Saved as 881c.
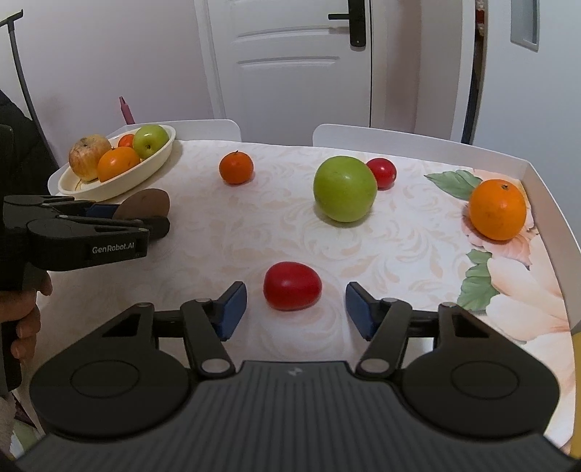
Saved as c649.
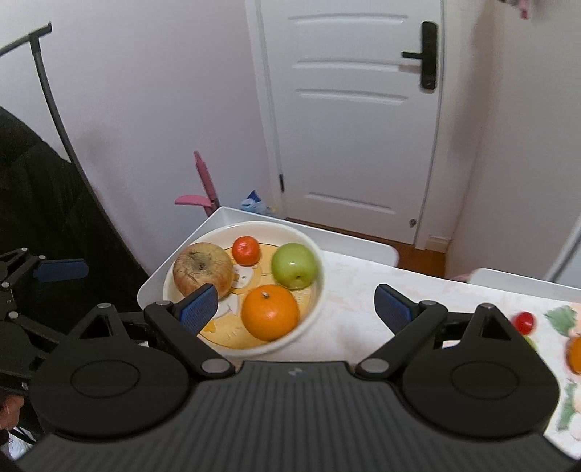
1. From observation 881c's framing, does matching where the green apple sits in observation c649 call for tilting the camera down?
no
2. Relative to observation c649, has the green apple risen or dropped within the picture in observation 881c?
risen
